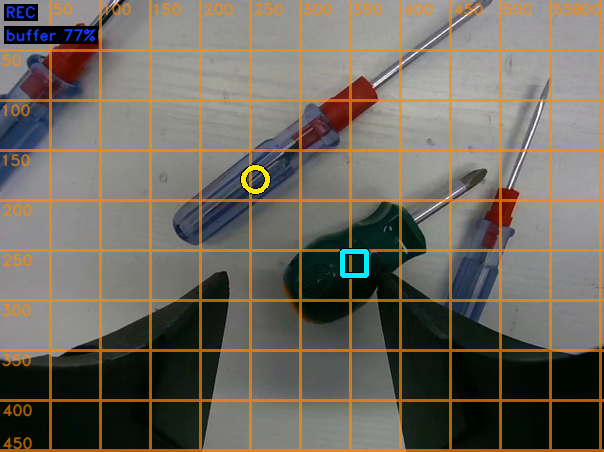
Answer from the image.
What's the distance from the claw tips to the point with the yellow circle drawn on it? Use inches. 2
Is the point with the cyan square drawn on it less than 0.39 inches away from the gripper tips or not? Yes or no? no
